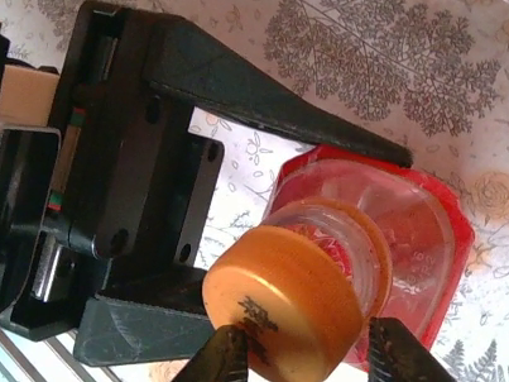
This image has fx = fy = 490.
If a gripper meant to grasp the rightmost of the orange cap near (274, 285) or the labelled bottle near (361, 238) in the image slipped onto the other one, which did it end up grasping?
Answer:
the orange cap
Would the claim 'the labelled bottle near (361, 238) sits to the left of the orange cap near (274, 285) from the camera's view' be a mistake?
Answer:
yes
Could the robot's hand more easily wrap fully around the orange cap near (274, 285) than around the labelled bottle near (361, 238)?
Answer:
yes
